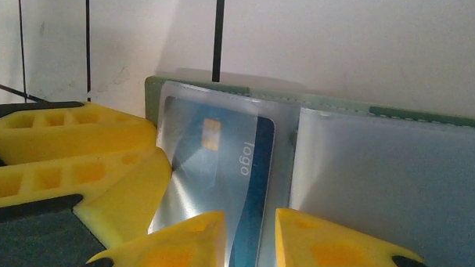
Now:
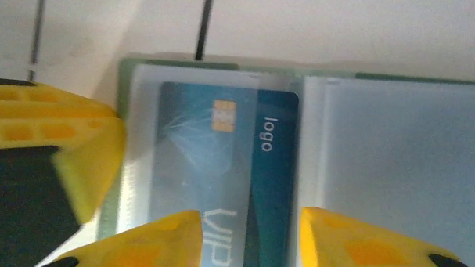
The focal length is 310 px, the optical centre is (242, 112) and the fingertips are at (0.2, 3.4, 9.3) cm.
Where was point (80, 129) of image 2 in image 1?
[111, 167]
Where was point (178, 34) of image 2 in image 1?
[197, 52]
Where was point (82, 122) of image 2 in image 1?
[116, 157]
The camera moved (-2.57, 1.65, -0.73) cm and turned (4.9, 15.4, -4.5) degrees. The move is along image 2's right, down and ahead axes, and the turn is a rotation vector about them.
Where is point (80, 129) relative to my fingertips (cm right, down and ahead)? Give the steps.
Match in image 1: (111, 167)
Lens distortion: small
Without the rotation = (111, 167) rotated by (-4.9, -15.4, 4.5) degrees = (-13, 191)
Shift in x = -13 - 80 = -93 px
Pixels from centre = -13 - 242 = -255 px
Depth = (focal length * move right - pixels from centre * move ahead) / shift = (310 * (-2.57) - (-255) * (-0.73)) / (-93) = (-796.7 - 186.15) / (-93) = -982.85 / (-93) = 10.6 cm
Right of the camera = (x - centre x) * depth / focal length = (80 - 242) * 10.6 / 310 = -5.5 cm
Down from the camera = (y - centre y) * depth / focal length = (129 - 112) * 10.6 / 310 = 0.6 cm
Offset = (right, down, depth) - fingertips = (-5.5, 0.6, 10.6) - (0.2, 3.4, 9.3) = (-5.7, -2.8, 1.3) cm
Between the fingers? no
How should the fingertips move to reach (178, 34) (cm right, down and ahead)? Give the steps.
Match in image 1: (197, 52)
Lens distortion: small
Without the rotation = (197, 52) rotated by (-4.9, -15.4, 4.5) degrees = (112, 69)
Shift in x = 112 - 178 = -66 px
Pixels from centre = 112 - 242 = -130 px
Depth = (focal length * move right - pixels from centre * move ahead) / shift = (310 * (-2.57) - (-130) * (-0.73)) / (-66) = (-796.7 - 94.9) / (-66) = -891.6 / (-66) = 13.5 cm
Right of the camera = (x - centre x) * depth / focal length = (178 - 242) * 13.5 / 310 = -2.8 cm
Down from the camera = (y - centre y) * depth / focal length = (34 - 112) * 13.5 / 310 = -3.4 cm
Offset = (right, down, depth) - fingertips = (-2.8, -3.4, 13.5) - (0.2, 3.4, 9.3) = (-3.0, -6.8, 4.2) cm
Between the fingers? no
